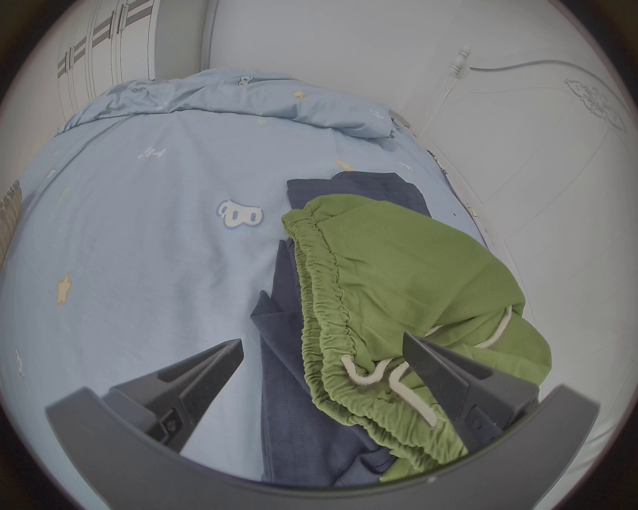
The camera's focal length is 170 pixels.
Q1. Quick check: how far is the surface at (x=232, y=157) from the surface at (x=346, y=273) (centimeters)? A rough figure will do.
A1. 24 centimeters

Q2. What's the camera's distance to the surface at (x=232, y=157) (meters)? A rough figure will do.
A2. 0.22 meters

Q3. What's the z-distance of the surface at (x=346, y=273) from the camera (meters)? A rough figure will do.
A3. 0.14 meters

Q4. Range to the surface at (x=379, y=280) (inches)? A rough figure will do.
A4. 5 inches

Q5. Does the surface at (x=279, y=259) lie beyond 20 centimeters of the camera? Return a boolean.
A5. false

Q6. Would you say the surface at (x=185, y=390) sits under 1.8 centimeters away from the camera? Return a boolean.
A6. false

